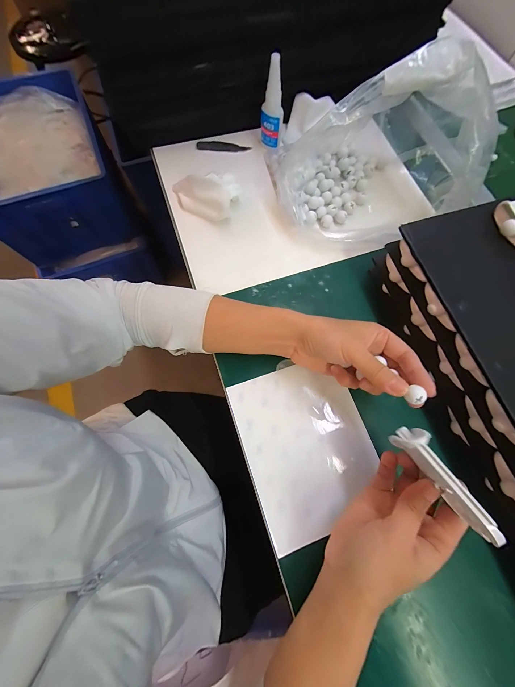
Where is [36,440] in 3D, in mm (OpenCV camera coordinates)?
(-170, 74, 197)

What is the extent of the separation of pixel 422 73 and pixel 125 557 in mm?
541

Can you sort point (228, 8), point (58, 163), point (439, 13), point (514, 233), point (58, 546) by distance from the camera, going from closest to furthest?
point (58, 546) < point (514, 233) < point (228, 8) < point (439, 13) < point (58, 163)

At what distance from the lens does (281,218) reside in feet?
1.193

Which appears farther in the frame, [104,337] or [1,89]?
[1,89]

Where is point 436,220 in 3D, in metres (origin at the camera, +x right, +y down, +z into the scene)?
(0.198, -0.136, 0.285)

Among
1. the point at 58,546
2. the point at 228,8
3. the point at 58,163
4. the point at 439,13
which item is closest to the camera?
the point at 58,546

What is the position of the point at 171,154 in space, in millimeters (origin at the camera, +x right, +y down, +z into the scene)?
(-140, -305, 416)

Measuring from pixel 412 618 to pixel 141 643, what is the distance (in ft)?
0.790

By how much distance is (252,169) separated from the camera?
0.406m

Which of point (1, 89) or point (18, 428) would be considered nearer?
point (18, 428)

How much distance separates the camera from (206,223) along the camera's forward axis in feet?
1.223

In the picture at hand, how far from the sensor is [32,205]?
729mm

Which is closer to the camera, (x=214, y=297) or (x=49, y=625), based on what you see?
(x=49, y=625)

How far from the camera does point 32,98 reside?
83.2 centimetres

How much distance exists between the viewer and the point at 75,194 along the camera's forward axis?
746 mm

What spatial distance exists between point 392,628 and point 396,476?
5.42 inches

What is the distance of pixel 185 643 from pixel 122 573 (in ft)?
0.715

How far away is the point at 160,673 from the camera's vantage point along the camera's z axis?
0.310m

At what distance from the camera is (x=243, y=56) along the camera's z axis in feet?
1.108

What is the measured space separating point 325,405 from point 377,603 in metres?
0.164

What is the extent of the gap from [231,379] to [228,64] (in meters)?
0.414

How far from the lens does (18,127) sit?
2.670 ft
